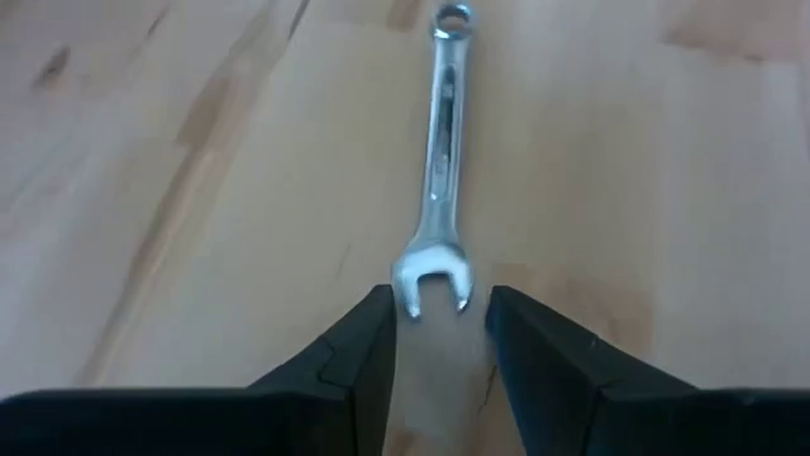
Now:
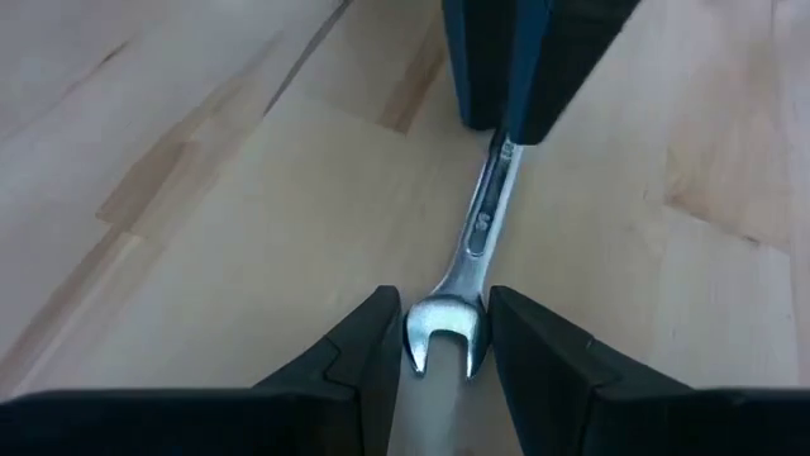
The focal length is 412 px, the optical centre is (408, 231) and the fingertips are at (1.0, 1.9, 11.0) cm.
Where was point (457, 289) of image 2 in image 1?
[434, 233]
